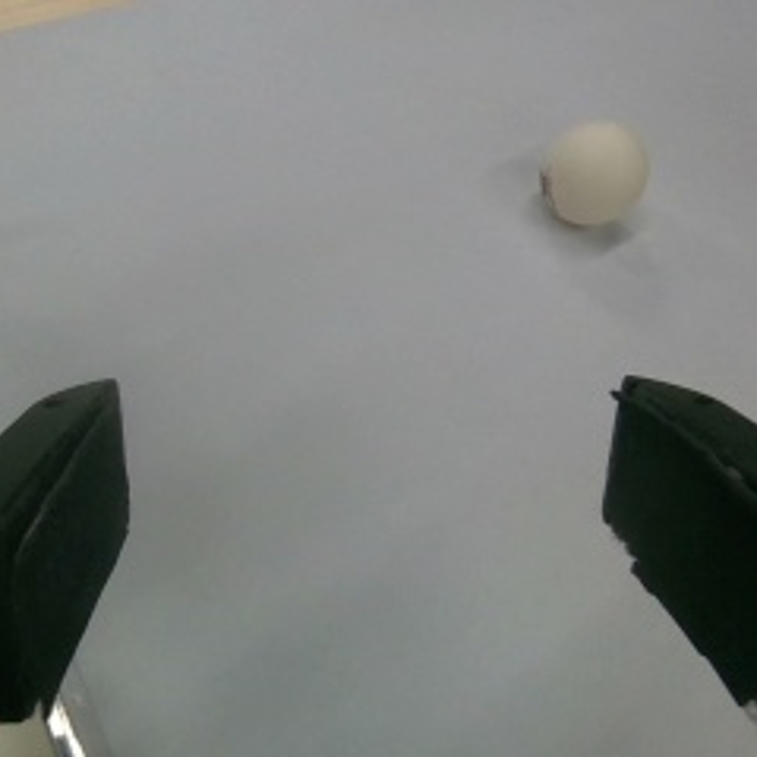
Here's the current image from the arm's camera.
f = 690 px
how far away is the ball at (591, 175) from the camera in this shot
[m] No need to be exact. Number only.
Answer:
0.26
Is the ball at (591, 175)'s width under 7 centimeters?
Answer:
yep
